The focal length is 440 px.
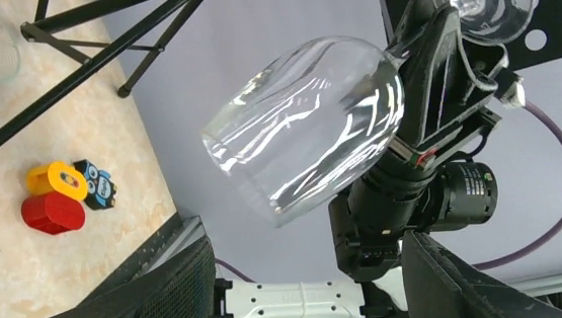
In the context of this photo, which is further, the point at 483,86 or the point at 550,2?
the point at 550,2

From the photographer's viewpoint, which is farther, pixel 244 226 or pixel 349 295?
pixel 244 226

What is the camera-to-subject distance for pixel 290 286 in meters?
0.60

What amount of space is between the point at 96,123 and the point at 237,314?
0.36 meters

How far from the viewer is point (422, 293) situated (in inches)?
4.62

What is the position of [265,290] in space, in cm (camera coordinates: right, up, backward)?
(-2.0, -17.9, -59.1)

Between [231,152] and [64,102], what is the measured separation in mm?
519

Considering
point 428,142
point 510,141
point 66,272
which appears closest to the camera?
point 428,142

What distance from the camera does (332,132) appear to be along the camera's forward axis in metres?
0.19

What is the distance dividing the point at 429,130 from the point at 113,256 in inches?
20.45

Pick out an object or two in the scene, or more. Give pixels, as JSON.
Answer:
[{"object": "wine glass", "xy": [313, 131]}]

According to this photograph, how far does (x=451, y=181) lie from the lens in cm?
35.0

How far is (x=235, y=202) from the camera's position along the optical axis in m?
0.89

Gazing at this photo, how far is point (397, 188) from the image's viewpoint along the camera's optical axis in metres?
0.33

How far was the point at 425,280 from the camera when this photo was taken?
115 millimetres

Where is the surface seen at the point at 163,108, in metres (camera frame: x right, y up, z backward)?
(-0.224, 0.095, -0.868)

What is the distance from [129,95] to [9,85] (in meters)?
0.26

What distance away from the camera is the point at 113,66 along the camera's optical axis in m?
0.77
